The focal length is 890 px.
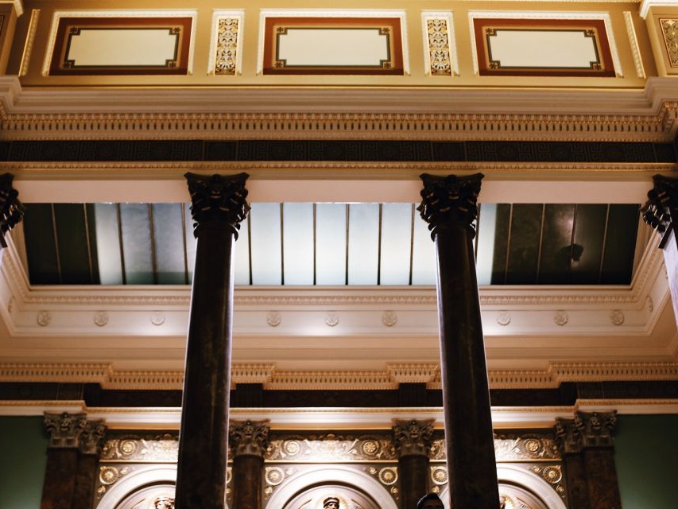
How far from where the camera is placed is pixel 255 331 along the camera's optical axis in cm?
1276

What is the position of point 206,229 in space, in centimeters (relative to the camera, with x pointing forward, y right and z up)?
(895, -133, 25)

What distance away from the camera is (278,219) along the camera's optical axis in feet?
40.5

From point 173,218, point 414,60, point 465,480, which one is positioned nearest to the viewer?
point 465,480

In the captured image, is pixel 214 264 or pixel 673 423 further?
pixel 673 423

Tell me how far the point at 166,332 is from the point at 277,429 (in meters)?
2.12

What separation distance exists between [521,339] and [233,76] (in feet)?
18.6

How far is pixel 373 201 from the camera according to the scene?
9.74 m

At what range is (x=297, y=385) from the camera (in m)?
13.1

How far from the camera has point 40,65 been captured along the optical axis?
1010cm

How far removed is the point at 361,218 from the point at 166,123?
142 inches

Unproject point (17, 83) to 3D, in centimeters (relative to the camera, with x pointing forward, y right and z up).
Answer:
(951, -342, 182)

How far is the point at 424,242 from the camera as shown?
41.5 feet

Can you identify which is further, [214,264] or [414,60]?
[414,60]

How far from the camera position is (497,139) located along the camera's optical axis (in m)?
9.66

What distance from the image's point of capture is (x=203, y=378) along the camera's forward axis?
7909 mm

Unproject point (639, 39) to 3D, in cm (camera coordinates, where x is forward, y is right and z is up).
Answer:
(1035, 347, 249)

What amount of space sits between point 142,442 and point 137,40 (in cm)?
578

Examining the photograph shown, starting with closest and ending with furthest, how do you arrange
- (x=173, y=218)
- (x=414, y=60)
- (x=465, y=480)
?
(x=465, y=480), (x=414, y=60), (x=173, y=218)

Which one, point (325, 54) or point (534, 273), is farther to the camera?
point (534, 273)

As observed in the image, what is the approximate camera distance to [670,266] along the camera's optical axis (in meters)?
9.13

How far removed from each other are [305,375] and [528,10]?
596cm

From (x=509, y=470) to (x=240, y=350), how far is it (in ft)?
13.8
